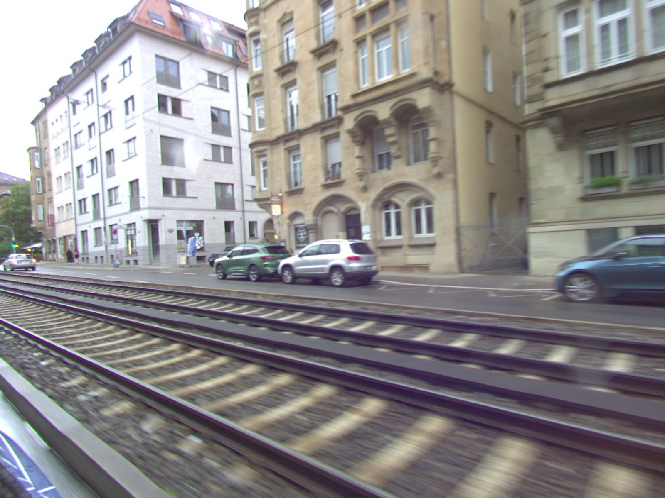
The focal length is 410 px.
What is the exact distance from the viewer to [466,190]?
17.6m

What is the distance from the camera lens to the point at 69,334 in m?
8.39

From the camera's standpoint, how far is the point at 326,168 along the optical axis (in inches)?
844

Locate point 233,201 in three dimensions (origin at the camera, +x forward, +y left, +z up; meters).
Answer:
(41.34, 9.80, 4.56)

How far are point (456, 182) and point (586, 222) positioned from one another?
16.8 ft

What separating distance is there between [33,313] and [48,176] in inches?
2071

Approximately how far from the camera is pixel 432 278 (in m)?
16.4

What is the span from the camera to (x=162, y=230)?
35876 mm

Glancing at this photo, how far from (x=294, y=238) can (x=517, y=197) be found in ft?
40.9

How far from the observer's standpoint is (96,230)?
4334 centimetres

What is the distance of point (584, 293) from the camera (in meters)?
9.54

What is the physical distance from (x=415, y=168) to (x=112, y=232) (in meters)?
34.0

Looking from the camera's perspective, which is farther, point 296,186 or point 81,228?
point 81,228

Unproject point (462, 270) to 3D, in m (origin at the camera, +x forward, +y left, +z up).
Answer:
(16.89, -5.34, -0.84)

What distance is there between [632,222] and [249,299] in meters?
11.8

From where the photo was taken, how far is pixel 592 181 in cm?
1329

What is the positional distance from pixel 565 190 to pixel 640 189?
6.76ft

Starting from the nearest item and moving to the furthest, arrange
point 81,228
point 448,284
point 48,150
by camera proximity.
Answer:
point 448,284, point 81,228, point 48,150

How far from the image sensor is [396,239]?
19.1 m

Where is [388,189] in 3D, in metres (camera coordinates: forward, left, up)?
(18.77, -2.56, 2.61)

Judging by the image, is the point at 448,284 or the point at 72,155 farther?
the point at 72,155

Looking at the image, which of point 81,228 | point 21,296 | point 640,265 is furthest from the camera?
point 81,228
